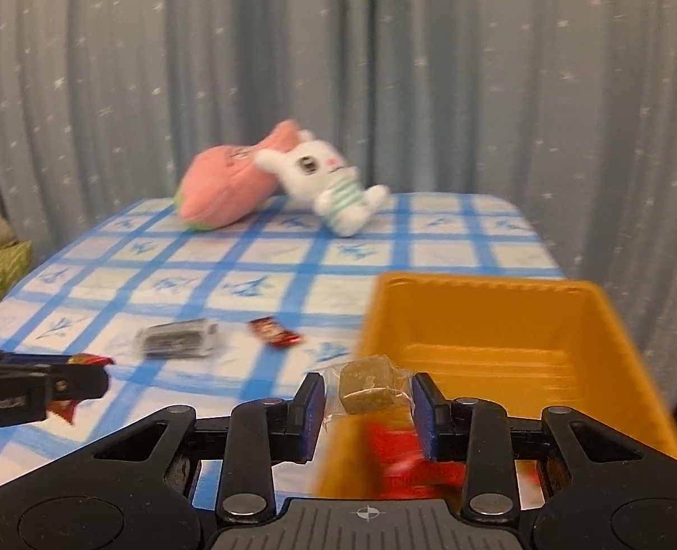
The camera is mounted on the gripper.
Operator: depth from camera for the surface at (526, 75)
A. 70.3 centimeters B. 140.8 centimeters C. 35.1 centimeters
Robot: A
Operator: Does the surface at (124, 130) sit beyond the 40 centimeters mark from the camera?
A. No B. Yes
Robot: B
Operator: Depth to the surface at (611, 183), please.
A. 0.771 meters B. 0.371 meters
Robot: A
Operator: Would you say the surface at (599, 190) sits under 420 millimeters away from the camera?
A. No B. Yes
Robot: A
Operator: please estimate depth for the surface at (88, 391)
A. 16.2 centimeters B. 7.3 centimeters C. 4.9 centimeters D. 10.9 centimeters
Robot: A
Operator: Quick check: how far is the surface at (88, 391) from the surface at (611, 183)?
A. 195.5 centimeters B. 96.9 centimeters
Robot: B
